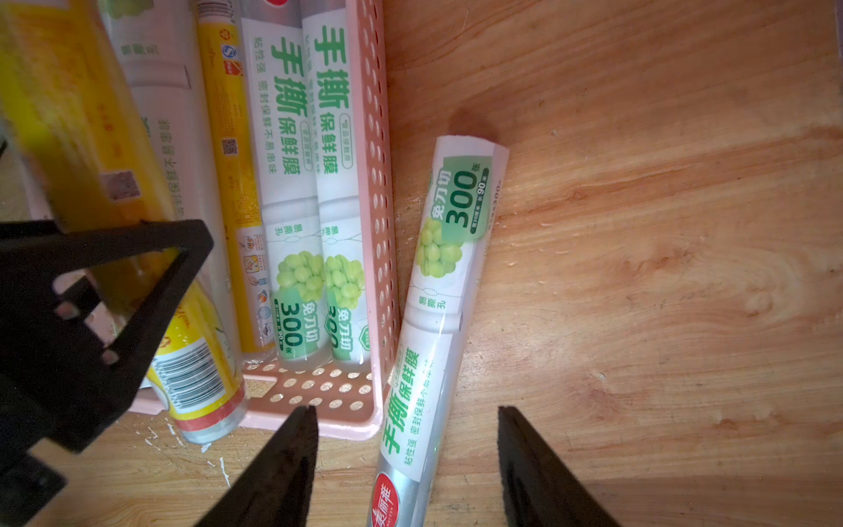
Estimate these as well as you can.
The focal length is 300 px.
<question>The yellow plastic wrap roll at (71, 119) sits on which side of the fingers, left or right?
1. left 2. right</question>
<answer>1. left</answer>
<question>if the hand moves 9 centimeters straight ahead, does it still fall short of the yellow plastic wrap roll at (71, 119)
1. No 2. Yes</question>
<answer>1. No</answer>
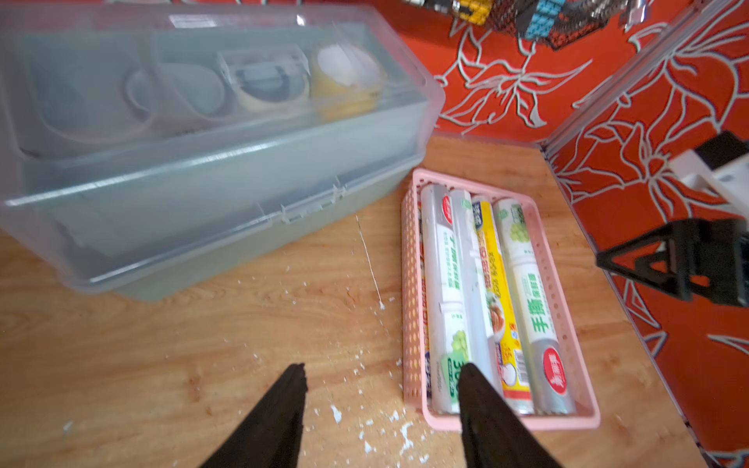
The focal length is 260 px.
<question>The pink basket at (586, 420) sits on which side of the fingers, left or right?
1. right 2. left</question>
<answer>1. right</answer>
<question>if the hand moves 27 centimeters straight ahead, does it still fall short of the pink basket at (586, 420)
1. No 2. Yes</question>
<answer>1. No</answer>
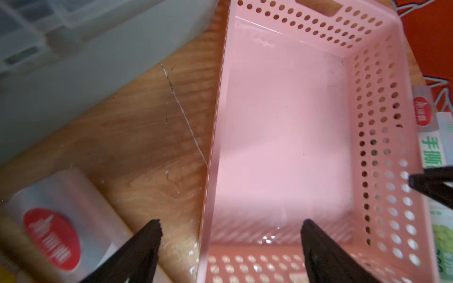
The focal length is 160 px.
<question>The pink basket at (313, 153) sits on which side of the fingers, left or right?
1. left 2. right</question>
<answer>2. right</answer>
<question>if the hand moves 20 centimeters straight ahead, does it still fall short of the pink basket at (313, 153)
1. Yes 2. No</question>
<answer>2. No</answer>
